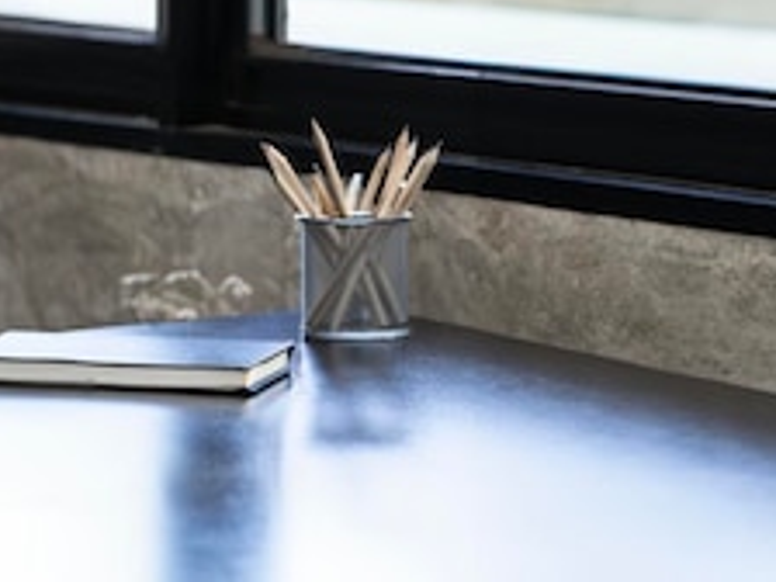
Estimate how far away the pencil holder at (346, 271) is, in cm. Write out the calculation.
Endpoints: (354, 216), (354, 341)
Physical size ≈ 9.7 cm
Size in pixels = 341 − 216 = 125 px
Focal length ≈ 3160 px
Distance from the camera = focal length × physical size / size in pixels = 3160 × 9.7 / 125 = 245.2 cm
